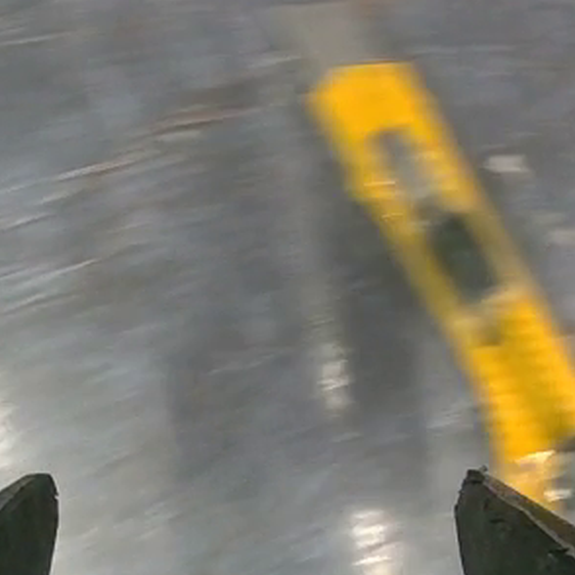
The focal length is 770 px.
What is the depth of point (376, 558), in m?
0.21
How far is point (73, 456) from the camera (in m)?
0.21
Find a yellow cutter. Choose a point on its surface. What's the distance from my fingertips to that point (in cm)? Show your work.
Where the fingertips would meet: pixel (254, 495), depth ≈ 14.9 cm
Yellow cutter: pixel (407, 171), depth ≈ 19.2 cm
Forward = object depth − fingertip depth = 19.2 − 14.9 = 4.3 cm
Right of the fingertips ≈ 3.8 cm
Down from the fingertips ≈ -7.6 cm
Total distance = √(forward² + right² + down²) = √(4.3² + 3.8² + (-7.6)²) = 9.5 cm
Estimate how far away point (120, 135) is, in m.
0.20
